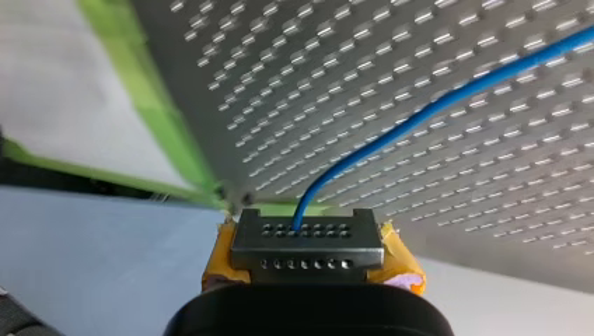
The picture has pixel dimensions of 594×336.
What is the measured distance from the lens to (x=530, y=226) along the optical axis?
0.310m

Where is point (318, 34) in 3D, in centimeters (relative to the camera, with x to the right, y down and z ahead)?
(1.1, -8.1, 23.7)

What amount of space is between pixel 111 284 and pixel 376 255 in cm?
61.6

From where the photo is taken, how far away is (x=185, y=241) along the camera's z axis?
0.514 m

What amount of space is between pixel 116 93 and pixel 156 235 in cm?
22.1

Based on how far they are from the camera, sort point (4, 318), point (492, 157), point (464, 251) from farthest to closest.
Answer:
point (4, 318) → point (464, 251) → point (492, 157)

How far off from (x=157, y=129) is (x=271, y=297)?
0.327 meters

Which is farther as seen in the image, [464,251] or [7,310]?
[7,310]

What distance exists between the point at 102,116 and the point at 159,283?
0.286 metres

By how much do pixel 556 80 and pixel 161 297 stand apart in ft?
1.867

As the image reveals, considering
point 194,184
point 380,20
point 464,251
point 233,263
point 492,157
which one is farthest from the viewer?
point 194,184

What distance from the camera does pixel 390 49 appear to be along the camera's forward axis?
0.229m

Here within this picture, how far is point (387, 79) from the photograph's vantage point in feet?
0.806

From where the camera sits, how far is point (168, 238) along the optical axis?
1.701 ft

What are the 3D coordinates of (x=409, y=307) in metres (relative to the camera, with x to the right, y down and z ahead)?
(0.020, 0.023, 0.077)

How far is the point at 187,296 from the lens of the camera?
23.51 inches

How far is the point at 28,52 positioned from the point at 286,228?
13.51 inches

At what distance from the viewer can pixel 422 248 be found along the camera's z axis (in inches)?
15.13

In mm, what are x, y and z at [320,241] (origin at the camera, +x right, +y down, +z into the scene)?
(6, 17, 117)

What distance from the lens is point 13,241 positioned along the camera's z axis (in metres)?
0.624

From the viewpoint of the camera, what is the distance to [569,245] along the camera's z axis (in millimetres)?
312

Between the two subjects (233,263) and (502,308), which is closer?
(233,263)

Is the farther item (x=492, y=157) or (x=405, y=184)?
(x=405, y=184)
